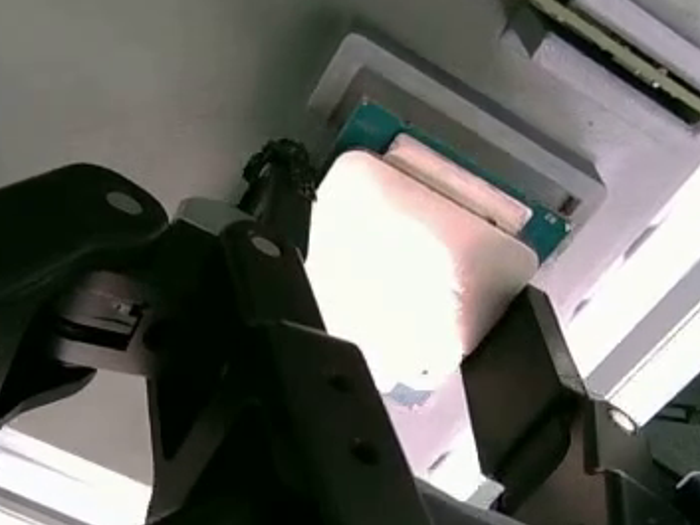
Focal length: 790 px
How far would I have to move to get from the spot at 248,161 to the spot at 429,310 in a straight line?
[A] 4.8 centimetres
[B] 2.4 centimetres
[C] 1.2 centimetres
A
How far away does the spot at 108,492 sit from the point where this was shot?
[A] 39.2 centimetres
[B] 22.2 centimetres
B
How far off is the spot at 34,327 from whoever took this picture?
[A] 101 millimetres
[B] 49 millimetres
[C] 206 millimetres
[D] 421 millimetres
A
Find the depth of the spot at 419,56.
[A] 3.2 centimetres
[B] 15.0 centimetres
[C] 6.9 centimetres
B
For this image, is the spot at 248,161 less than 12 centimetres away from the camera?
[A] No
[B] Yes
A
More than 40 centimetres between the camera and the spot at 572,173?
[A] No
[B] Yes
A
